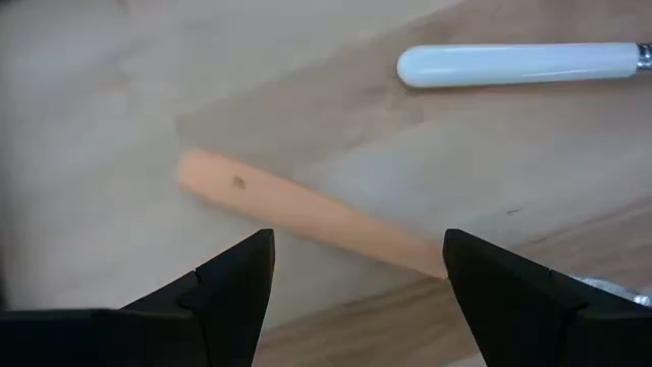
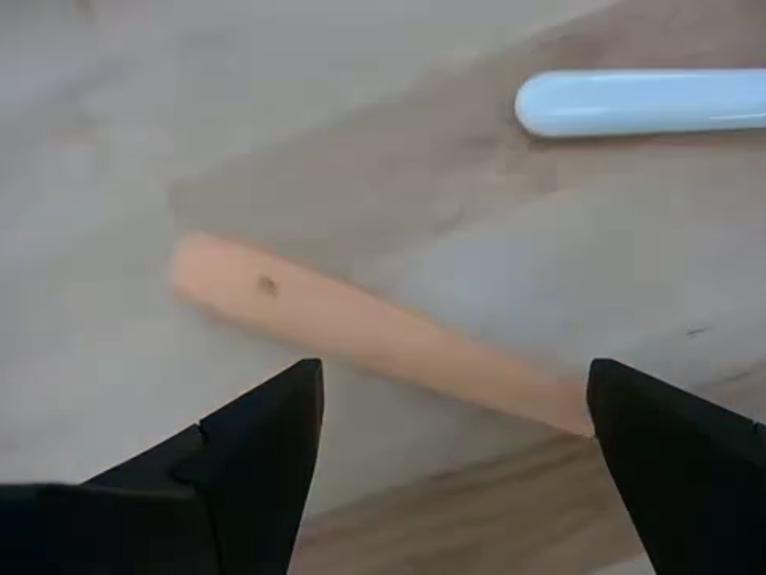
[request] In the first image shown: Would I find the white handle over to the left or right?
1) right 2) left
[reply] 1
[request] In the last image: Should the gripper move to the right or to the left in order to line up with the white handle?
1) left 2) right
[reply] 2
